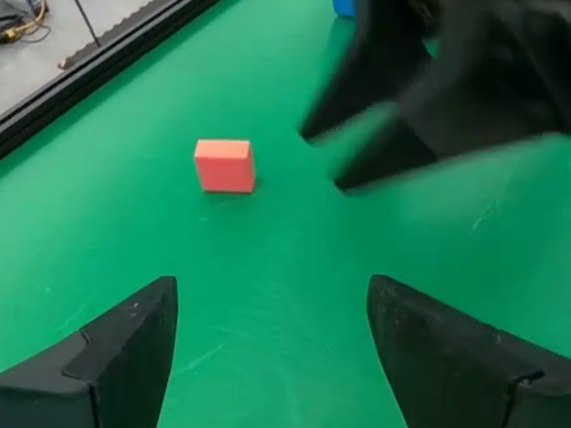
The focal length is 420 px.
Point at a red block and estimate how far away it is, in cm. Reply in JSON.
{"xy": [224, 165], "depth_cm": 24.5}
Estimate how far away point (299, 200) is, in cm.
25.3
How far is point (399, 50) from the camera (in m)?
0.20
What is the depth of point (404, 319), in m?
0.09
